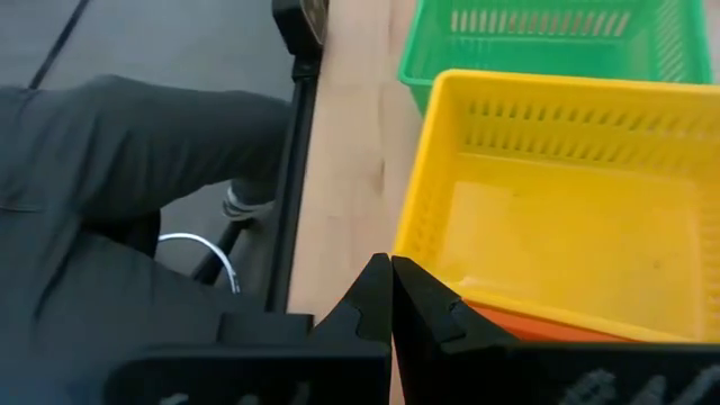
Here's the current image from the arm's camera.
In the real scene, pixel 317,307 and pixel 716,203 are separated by 22.8 cm, point to point.
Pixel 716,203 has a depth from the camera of 19.6 cm.
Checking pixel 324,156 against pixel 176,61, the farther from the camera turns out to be pixel 176,61.
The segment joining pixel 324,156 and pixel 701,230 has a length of 22.7 cm.
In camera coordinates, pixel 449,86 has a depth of 19.8 cm.
